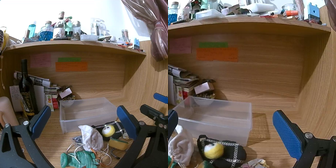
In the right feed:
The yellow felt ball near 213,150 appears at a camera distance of 0.21 m.
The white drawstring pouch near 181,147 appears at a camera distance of 0.19 m.
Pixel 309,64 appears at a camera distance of 0.44 m.
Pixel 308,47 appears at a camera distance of 0.44 m.
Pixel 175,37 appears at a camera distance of 0.45 m.
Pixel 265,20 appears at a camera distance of 0.26 m.
